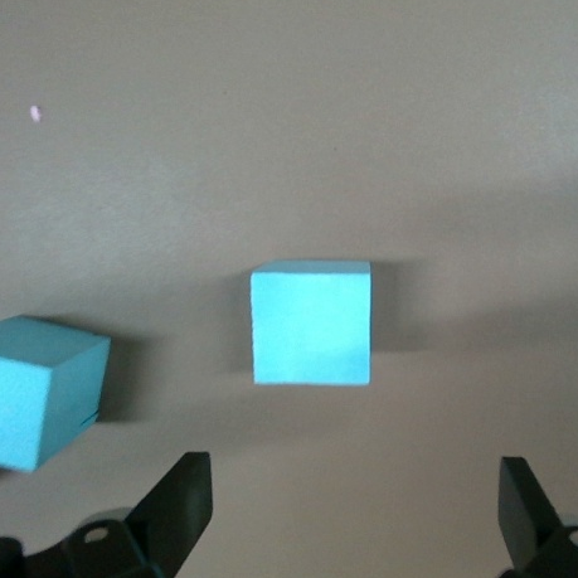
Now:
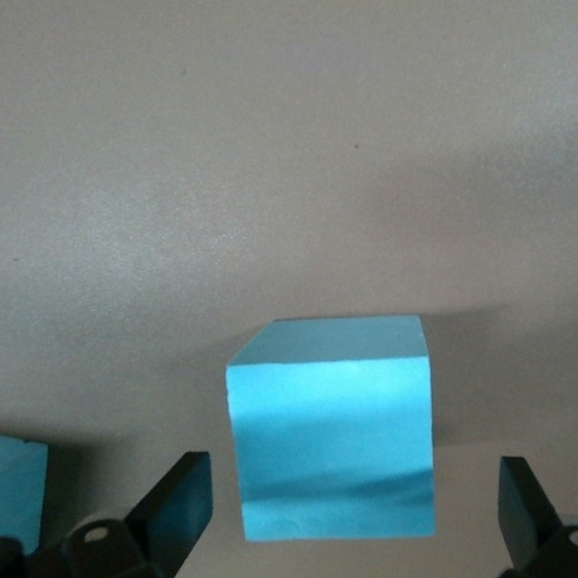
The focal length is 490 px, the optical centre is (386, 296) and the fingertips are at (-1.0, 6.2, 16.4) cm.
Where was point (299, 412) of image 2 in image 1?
[293, 304]
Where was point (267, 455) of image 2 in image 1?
[272, 330]
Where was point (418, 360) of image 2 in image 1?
[364, 276]
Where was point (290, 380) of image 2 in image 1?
[288, 284]
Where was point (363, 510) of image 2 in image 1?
[326, 364]
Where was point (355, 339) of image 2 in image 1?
[328, 268]
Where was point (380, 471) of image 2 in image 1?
[338, 342]
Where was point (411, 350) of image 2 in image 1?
[360, 270]
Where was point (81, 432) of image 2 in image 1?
[137, 329]
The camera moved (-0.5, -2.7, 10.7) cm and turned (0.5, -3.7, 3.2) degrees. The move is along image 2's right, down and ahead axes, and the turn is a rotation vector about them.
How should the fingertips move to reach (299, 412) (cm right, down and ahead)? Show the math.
In image 1: (293, 304)
Lens distortion: small
Without the rotation = (293, 304) rotated by (-0.5, 3.7, -3.2) degrees = (326, 312)
Parallax in y = 312 - 412 = -100 px
Pixels from centre = 312 - 296 = 16 px
Depth = (focal length * move down - pixels from centre * move ahead) / parallax = (490 * (-2.7) - 16 * 10.7) / (-100) = (-1323 - 171.2) / (-100) = -1494.2 / (-100) = 14.9 cm
Right of the camera = (x - centre x) * depth / focal length = (299 - 386) * 14.9 / 490 = -2.6 cm
Down from the camera = (y - centre y) * depth / focal length = (412 - 296) * 14.9 / 490 = 3.5 cm
From the fingertips = (right, down, depth) - fingertips = (-2.6, 3.5, 14.9) - (-1.0, 6.2, 16.4) = (-1.6, -2.7, -1.5) cm
If I closed now, would that point be between the fingertips? no
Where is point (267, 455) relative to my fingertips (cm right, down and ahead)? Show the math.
In image 1: (272, 330)
Lens distortion: small
Without the rotation = (272, 330) rotated by (-0.5, 3.7, -3.2) degrees = (307, 339)
Parallax in y = 339 - 455 = -116 px
Pixels from centre = 339 - 296 = 43 px
Depth = (focal length * move down - pixels from centre * move ahead) / parallax = (490 * (-2.7) - 43 * 10.7) / (-116) = (-1323 - 460.1) / (-116) = -1783.1 / (-116) = 15.4 cm
Right of the camera = (x - centre x) * depth / focal length = (267 - 386) * 15.4 / 490 = -3.7 cm
Down from the camera = (y - centre y) * depth / focal length = (455 - 296) * 15.4 / 490 = 5.0 cm
From the fingertips = (right, down, depth) - fingertips = (-3.7, 5.0, 15.4) - (-1.0, 6.2, 16.4) = (-2.7, -1.2, -1.0) cm
If I closed now, would that point be between the fingertips? maybe
